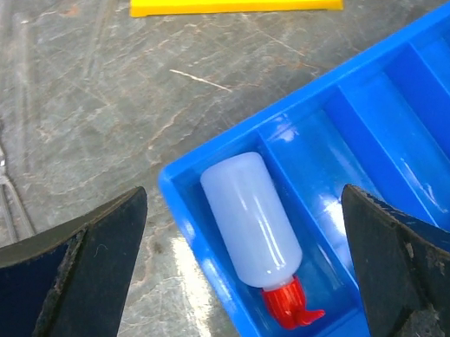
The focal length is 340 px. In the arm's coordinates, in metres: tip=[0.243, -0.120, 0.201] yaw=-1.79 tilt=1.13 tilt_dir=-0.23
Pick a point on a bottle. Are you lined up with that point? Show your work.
Bottle: pixel (257, 233)
Spot straight below the gripper: (242, 215)
Gap right in the image ≈ 0.011 m
Gap up in the image ≈ -0.014 m
Image right, in the arm's axes = (cos(yaw), sin(yaw)) = (cos(-1.79), sin(-1.79)) = (-0.217, -0.976)
Image up, in the arm's axes = (-sin(yaw), cos(yaw)) = (0.976, -0.217)
Move = gap right × image right + gap up × image up = 0.011 × (-0.217, -0.976) + (-0.014) × (0.976, -0.217) = (-0.016, -0.008) m
New position = tip + move = (0.243, -0.120) + (-0.016, -0.008) = (0.227, -0.128) m
Distance to move = √((-0.016)² + (-0.008)²) = 0.018 m
Lined up (within 0.02 m)? 0.018 < 0.02, so yes
